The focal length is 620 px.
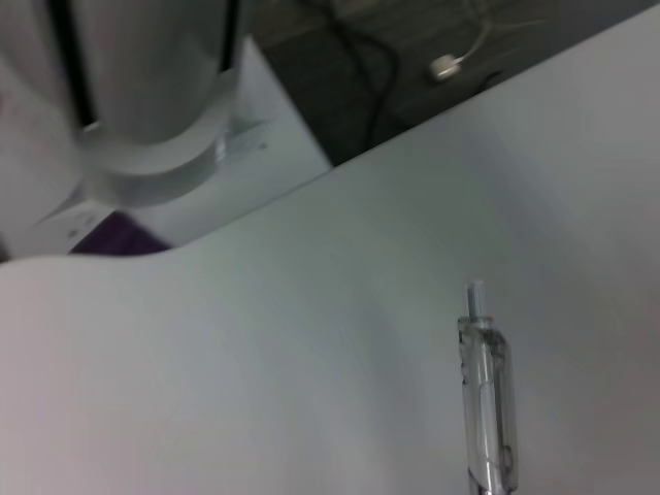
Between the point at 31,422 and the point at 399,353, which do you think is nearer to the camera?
the point at 31,422

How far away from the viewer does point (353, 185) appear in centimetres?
27.5

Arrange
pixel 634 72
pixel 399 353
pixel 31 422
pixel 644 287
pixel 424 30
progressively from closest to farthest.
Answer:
pixel 31 422
pixel 399 353
pixel 644 287
pixel 634 72
pixel 424 30

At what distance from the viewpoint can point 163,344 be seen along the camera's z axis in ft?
0.77

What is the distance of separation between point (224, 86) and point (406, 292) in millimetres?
491

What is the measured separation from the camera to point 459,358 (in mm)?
262

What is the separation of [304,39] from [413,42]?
0.23 m

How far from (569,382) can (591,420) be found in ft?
0.06

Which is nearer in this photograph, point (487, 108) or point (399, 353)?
point (399, 353)

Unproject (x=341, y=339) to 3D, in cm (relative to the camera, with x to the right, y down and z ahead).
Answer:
(0.2, 3.7, 25.2)

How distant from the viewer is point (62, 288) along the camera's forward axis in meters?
0.23

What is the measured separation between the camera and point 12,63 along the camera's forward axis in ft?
2.36

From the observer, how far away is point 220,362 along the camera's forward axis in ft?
0.78

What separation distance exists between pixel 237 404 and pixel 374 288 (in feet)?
0.24

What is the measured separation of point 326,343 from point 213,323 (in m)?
0.04

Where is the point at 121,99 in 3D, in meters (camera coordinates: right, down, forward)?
(-0.209, -0.145, 0.611)

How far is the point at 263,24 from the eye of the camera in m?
1.23

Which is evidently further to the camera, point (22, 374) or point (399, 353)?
point (399, 353)

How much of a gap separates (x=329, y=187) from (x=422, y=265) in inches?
2.08

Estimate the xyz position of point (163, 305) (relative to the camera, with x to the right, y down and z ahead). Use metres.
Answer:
(-0.066, 0.022, 0.240)

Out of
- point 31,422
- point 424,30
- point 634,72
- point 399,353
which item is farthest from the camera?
point 424,30

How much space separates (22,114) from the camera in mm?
751

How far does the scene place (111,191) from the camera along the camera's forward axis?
2.402 feet
